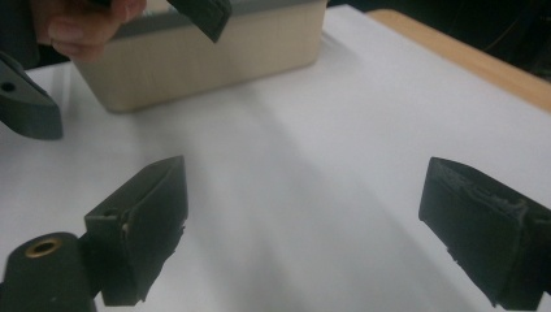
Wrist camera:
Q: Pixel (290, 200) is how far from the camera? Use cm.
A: 20.8 cm.
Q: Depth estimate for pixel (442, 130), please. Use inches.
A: 10.1 in.
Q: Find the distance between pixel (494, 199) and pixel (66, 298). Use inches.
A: 3.5 in.
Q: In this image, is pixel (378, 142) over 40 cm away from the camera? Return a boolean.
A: False
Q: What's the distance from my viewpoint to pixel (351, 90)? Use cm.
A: 30.3 cm.
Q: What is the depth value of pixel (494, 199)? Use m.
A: 0.066 m.
